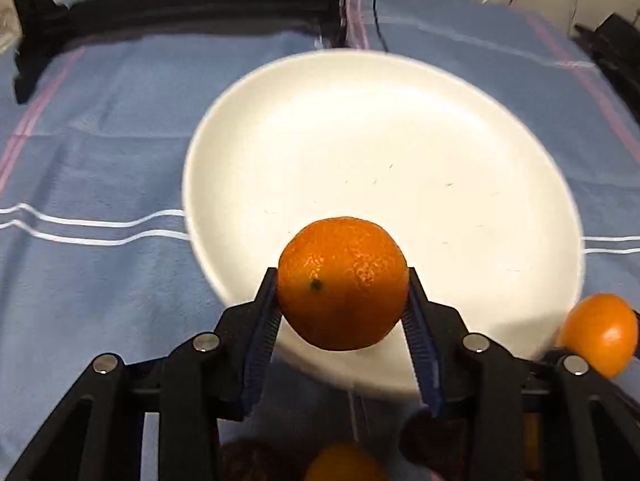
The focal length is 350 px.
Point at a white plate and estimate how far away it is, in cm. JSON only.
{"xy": [389, 141], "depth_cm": 25.1}
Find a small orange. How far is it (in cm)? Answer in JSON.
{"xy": [343, 270], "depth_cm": 9.8}
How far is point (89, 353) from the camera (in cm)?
13.0
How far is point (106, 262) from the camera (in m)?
0.16
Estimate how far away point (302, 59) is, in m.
0.25
